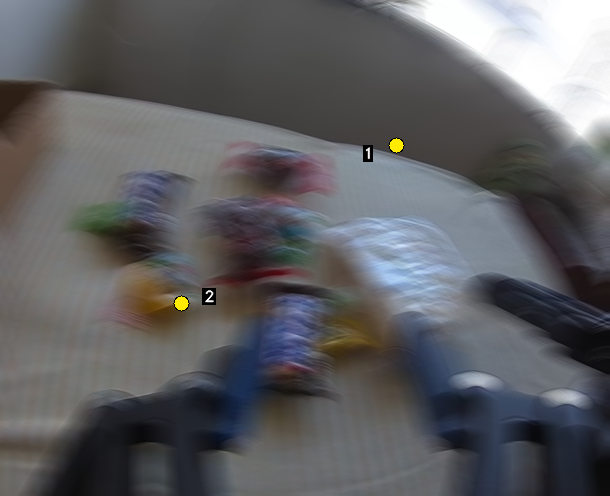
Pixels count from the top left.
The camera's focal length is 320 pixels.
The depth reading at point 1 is 78.8 cm.
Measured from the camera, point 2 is 16.6 cm away.
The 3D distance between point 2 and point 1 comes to 75.9 cm.
